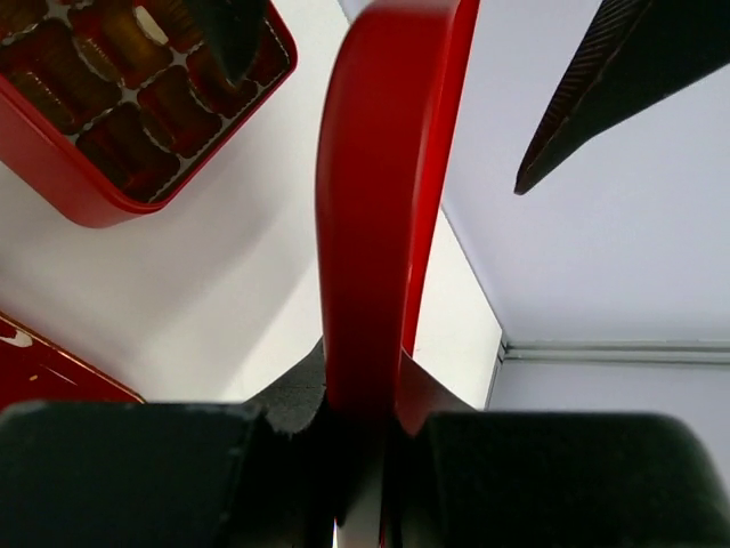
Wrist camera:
Which is the closer of the two, point [245, 243] or point [559, 123]? point [559, 123]
Hey, which is nearer the camera, point [47, 196] or point [665, 193]? point [47, 196]
If I drew a straight line from point [590, 273] to point [245, 243], how long would it be? [cm] Number only. 52.2
If you measured from the camera, would point [59, 89] or point [337, 240] be closer? point [337, 240]
How far from the camera would you say point [590, 273] is? [cm] Number only. 64.8
What's the as-the-crow-flies distance from point [665, 193] to point [559, 123]? [cm] Number only. 53.2
